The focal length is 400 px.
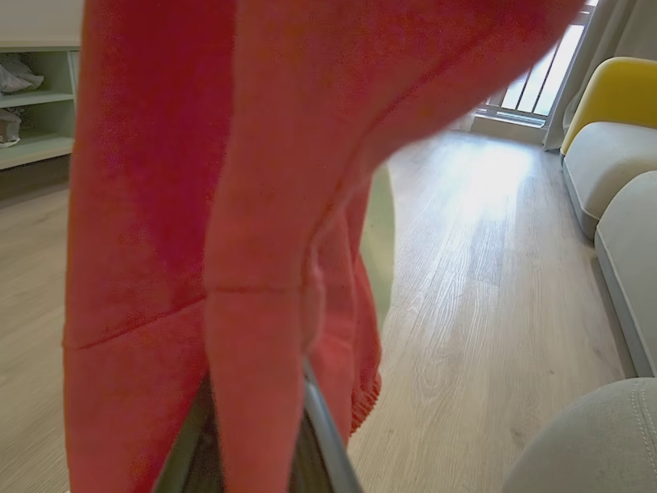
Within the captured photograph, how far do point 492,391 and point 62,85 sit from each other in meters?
1.604

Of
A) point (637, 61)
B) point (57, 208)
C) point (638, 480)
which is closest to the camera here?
point (638, 480)

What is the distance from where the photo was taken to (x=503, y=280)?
1345mm

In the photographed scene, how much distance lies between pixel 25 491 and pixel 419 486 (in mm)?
596

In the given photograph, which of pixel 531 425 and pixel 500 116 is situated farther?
pixel 500 116

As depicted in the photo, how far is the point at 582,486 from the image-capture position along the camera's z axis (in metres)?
0.396

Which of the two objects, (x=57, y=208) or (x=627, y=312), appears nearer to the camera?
(x=627, y=312)

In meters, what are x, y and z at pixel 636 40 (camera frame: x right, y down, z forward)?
(2.012, -1.357, 2.968)

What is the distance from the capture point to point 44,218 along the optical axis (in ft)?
3.952

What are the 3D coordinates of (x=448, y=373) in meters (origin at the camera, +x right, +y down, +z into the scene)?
(0.251, 0.271, 0.912)

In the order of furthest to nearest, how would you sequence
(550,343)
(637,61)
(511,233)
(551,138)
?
(551,138)
(637,61)
(511,233)
(550,343)

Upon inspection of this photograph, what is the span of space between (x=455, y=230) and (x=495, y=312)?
1.748ft

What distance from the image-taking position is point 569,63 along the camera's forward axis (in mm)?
3243

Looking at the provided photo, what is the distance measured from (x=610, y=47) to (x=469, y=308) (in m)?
2.873

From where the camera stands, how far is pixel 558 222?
1.896 metres

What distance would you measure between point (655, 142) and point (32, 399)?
2.281 meters

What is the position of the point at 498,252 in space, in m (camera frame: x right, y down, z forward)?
(0.576, 0.020, 1.519)

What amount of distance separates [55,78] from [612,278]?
1.912m

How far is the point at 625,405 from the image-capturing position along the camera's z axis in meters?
0.443

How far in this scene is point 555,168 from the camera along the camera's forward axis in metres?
2.812

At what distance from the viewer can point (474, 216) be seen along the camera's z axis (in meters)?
1.808

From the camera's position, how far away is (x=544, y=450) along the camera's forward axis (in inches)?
19.58

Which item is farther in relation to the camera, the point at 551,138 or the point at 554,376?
the point at 551,138
